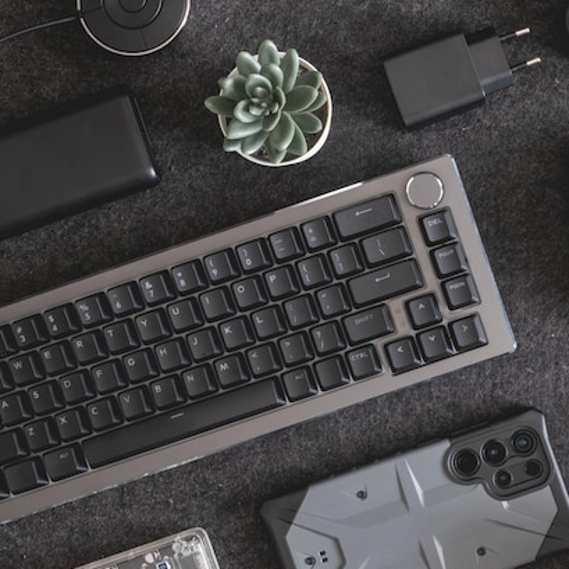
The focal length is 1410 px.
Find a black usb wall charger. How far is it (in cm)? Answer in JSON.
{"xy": [450, 74], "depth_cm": 81.3}
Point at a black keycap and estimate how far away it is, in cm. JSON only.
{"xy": [182, 423], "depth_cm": 80.0}
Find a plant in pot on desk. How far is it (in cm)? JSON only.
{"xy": [273, 107], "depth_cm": 76.1}
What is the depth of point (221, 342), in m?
0.80
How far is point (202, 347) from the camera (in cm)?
79.5
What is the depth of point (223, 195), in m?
0.84
